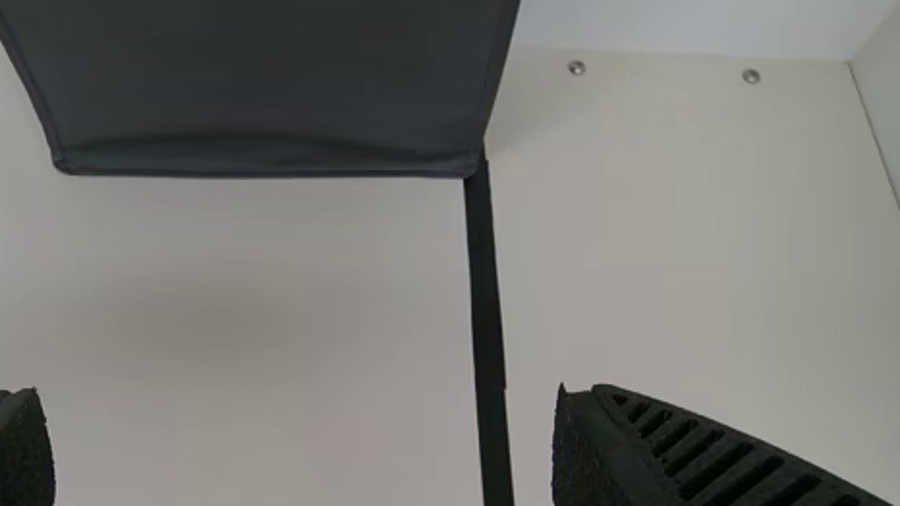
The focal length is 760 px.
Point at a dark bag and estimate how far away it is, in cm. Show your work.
Location: (236, 37)
Edge pixels: (2, 36), (508, 36)
Apparent size = 508 - 2 = 506 px
Real size: about 28.8 cm
Distance from the camera = focal length * real size / apparent size = 760 * 28.8 / 506 = 43.3 cm
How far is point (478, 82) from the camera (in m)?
0.46
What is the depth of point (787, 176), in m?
0.56
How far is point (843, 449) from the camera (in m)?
0.47
